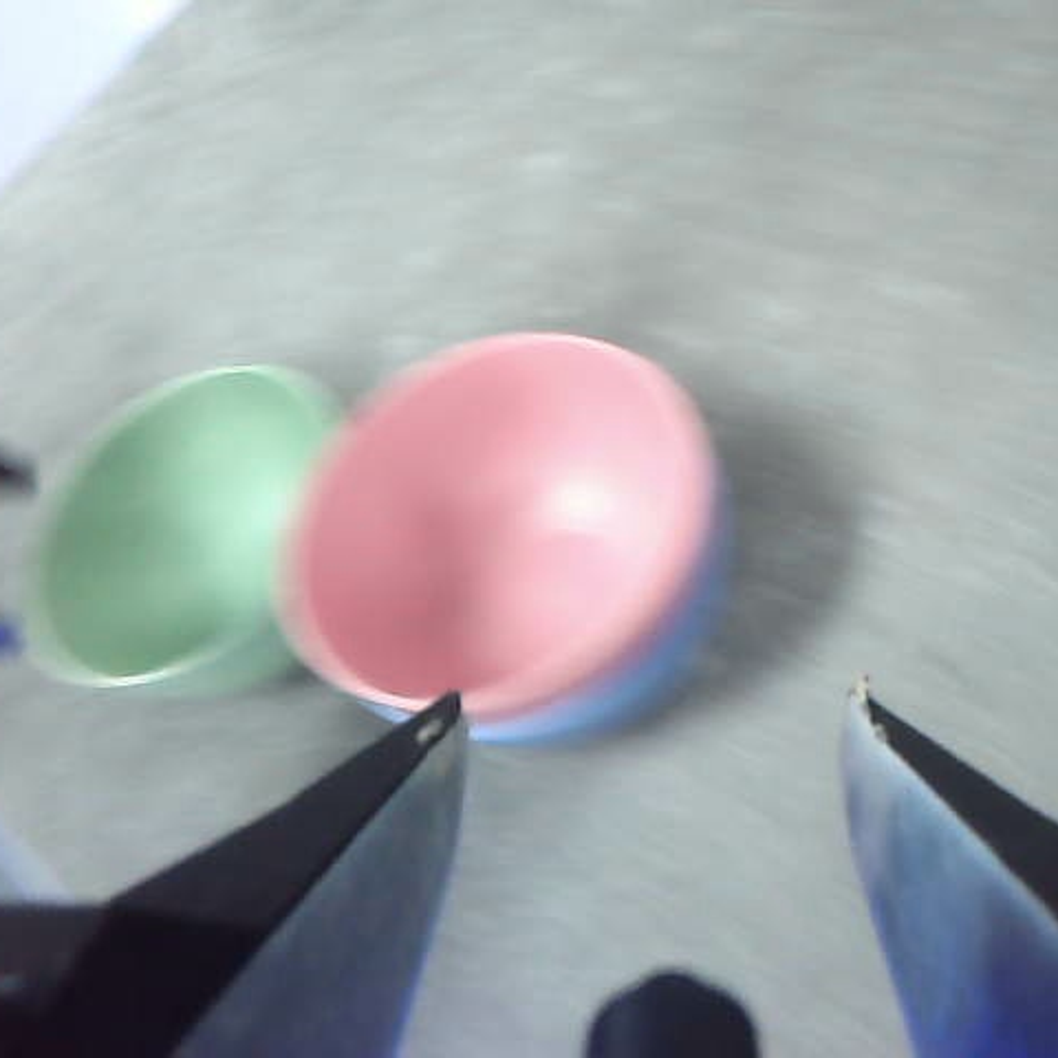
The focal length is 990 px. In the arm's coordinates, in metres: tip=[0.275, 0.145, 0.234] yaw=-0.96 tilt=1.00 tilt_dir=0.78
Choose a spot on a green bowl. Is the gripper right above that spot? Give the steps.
Green bowl: pixel (150, 594)
Spot straight below the gripper: (833, 1005)
Error right in the picture ~ -0.300 m
Error up in the picture ~ 0.187 m
Picture right, in the arm's axes = (cos(yaw), sin(yaw)) = (cos(-0.96), sin(-0.96)) = (0.574, -0.819)
Picture up, in the arm's axes = (-sin(yaw), cos(yaw)) = (0.819, 0.574)
Move = error right * picture right + error up * picture up = -0.300 * (0.574, -0.819) + 0.187 * (0.819, 0.574) = (-0.019, 0.353) m
Goal = tip + move = (0.275, 0.145) + (-0.019, 0.353) = (0.256, 0.498) m
Length of the move = sqrt((-0.019)**2 + 0.353**2) = 0.354 m
Lined up (within 0.02 m)? 0.354 >= 0.02, so no
